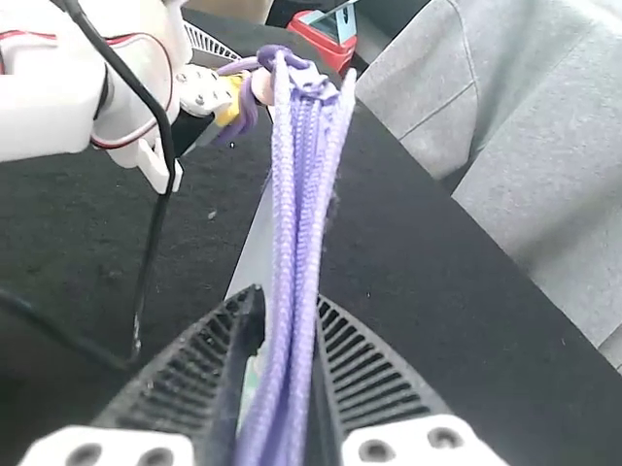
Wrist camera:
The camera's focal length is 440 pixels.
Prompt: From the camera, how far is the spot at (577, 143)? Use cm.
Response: About 54.0 cm

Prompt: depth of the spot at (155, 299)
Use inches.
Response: About 11.2 in

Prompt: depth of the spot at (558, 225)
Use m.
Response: About 0.576 m

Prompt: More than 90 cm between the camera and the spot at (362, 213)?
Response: No

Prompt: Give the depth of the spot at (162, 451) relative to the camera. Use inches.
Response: About 2.9 in

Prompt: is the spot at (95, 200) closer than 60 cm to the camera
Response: Yes

